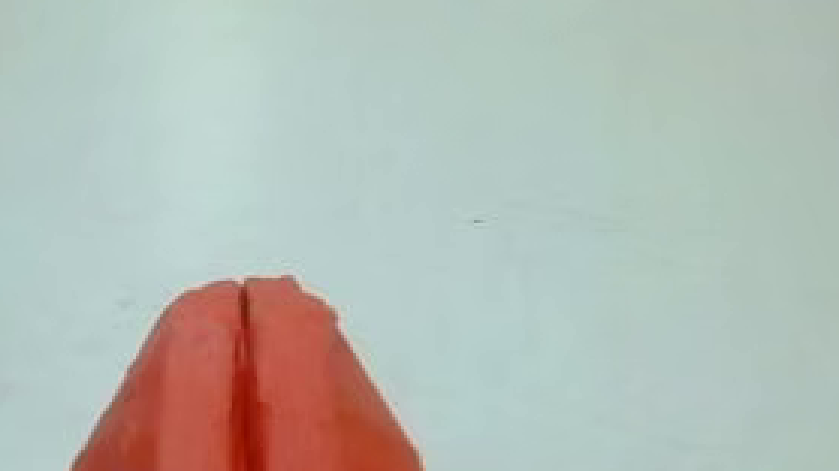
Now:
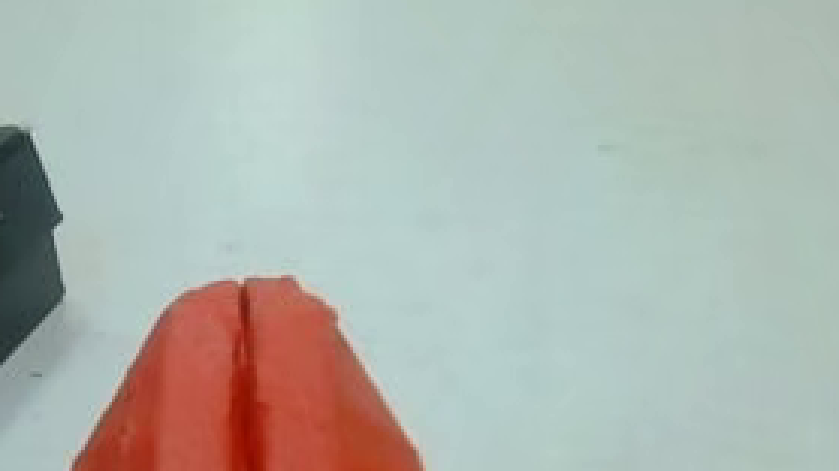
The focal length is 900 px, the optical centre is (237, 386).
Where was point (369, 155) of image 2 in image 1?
[266, 216]
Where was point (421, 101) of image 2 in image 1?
[319, 165]
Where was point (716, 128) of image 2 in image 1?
[585, 203]
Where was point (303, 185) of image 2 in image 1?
[201, 242]
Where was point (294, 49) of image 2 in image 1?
[204, 109]
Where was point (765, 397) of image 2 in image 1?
[603, 456]
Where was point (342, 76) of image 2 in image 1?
[247, 138]
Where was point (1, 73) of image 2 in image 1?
out of view
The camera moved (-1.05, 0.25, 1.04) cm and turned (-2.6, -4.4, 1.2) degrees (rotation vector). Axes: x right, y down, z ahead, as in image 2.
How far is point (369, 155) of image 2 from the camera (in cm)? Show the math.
Match in image 1: (266, 216)
Lens distortion: small
With the camera's turn undone = (266, 216) rotated by (2.6, 4.4, -1.2) degrees = (332, 171)
Disparity in x = 332 - 369 = -37 px
Pixels from centre = 332 - 237 = 95 px
Depth = (focal length * move right - pixels from centre * move ahead) / disparity = (900 * (-1.05) - 95 * 1.04) / (-37) = (-945 - 98.8) / (-37) = -1043.8 / (-37) = 28.2 cm
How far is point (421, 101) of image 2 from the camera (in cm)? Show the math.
Match in image 1: (319, 165)
Lens distortion: small
With the camera's turn undone = (319, 165) rotated by (2.6, 4.4, -1.2) degrees = (386, 116)
Disparity in x = 386 - 421 = -35 px
Pixels from centre = 386 - 237 = 149 px
Depth = (focal length * move right - pixels from centre * move ahead) / disparity = (900 * (-1.05) - 149 * 1.04) / (-35) = (-945 - 154.96) / (-35) = -1099.96 / (-35) = 31.4 cm
